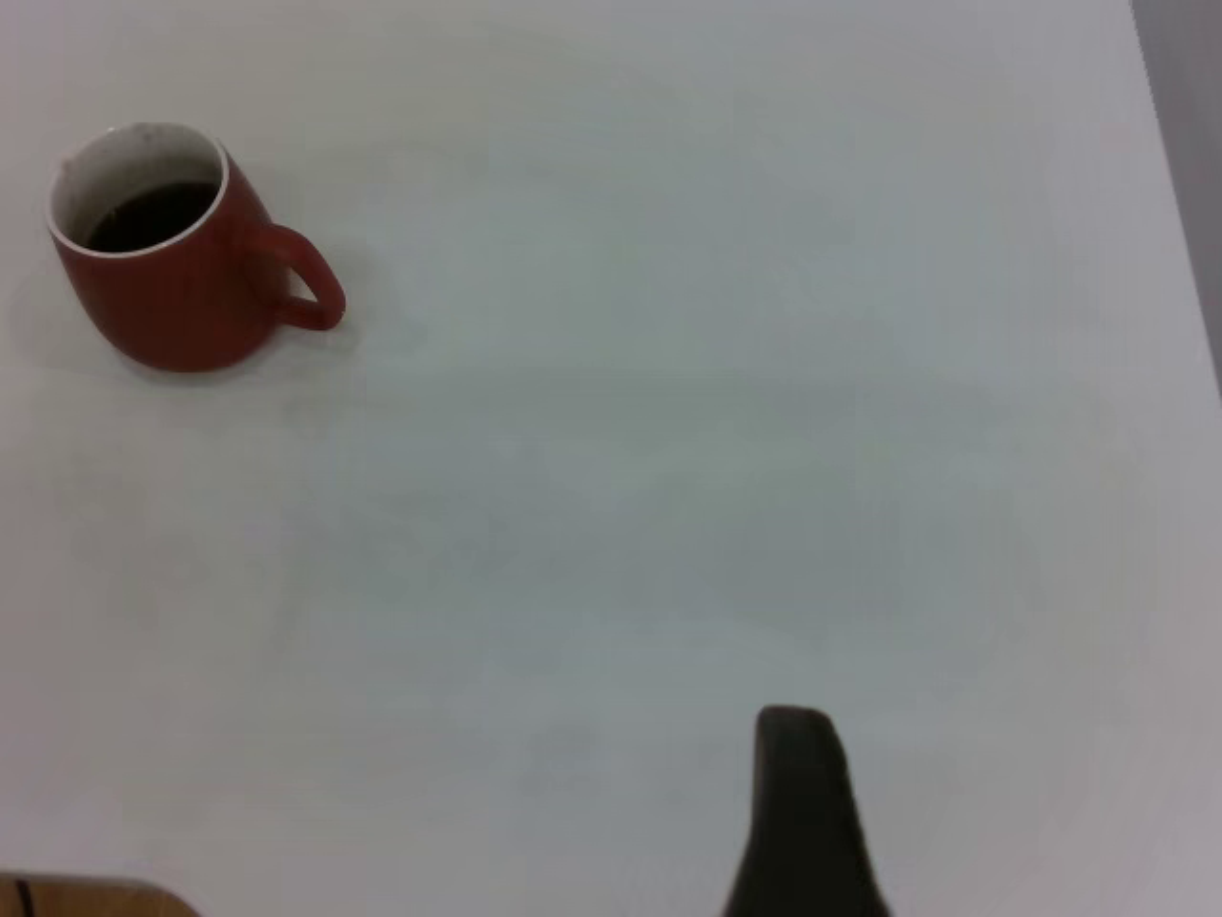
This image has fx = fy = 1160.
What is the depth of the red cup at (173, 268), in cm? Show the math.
Real size ≈ 9.7 cm
Endpoints: (101, 334), (255, 193)
Size in pixels = √((255 − 101)² + (334 − 193)²) = 209 px
Distance from the camera = focal length × real size ÷ size in pixels = 1160 × 9.7 ÷ 209 = 53.8 cm
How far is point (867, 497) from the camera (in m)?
0.53
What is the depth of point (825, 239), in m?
0.61
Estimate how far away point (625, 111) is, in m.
0.65
